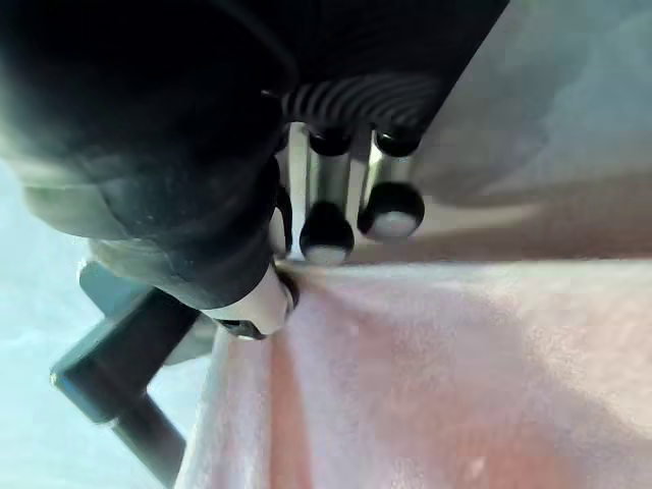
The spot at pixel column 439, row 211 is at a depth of 13 cm.
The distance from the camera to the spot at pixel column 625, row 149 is 11 cm.
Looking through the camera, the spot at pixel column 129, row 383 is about 13 cm away.
